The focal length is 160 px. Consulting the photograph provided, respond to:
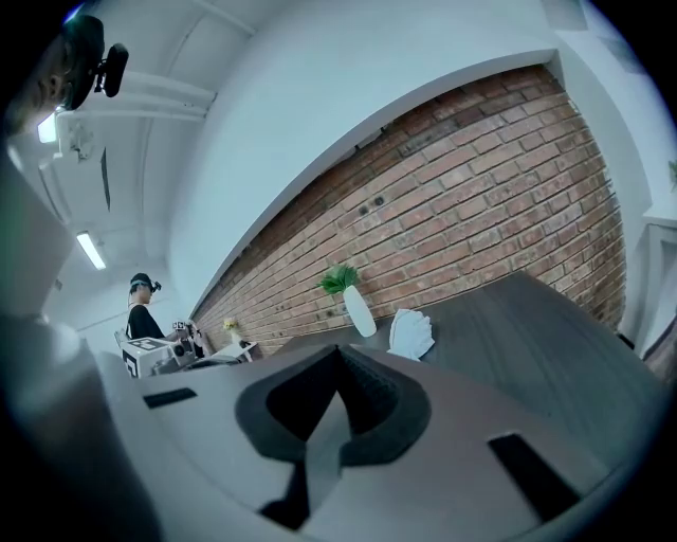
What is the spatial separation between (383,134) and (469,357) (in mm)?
749

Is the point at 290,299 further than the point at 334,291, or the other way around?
the point at 290,299

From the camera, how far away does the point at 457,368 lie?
25.1 cm

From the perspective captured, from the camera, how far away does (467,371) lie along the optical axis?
232mm

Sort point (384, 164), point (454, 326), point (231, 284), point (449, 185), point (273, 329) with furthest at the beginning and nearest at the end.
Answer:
point (231, 284) → point (273, 329) → point (384, 164) → point (449, 185) → point (454, 326)

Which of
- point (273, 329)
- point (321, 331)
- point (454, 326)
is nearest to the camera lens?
point (454, 326)

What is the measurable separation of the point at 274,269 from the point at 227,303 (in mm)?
960

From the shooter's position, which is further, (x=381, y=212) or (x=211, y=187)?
(x=211, y=187)

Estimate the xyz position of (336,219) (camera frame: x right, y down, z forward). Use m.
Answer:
(-0.006, -0.205, 0.672)

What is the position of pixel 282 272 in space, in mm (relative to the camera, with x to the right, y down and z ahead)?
(-325, 32, 907)

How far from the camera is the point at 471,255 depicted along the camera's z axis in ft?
1.515

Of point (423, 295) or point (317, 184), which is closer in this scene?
point (423, 295)

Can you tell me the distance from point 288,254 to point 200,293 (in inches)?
59.82

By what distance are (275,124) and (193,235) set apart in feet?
4.741

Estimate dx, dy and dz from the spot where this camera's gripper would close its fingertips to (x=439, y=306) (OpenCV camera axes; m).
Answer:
(0.372, 0.089, 0.404)

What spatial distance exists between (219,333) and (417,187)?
2.743 meters

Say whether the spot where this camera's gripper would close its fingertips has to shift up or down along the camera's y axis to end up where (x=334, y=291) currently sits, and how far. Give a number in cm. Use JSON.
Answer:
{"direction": "down", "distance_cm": 4.0}

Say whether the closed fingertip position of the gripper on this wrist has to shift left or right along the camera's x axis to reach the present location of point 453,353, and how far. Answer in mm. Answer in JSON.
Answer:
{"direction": "right", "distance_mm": 273}

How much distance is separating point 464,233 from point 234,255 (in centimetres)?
127.3

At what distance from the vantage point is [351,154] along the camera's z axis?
57.0 centimetres

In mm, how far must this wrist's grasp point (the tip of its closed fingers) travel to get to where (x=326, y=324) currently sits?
779

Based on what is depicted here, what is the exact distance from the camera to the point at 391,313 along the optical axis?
0.647 m

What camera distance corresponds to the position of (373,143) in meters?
0.522

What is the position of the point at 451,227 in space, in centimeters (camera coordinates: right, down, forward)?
(39.0, -13.9, 47.7)

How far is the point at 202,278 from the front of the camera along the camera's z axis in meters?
1.333

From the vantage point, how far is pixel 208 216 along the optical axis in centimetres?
100.9

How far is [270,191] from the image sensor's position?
645mm
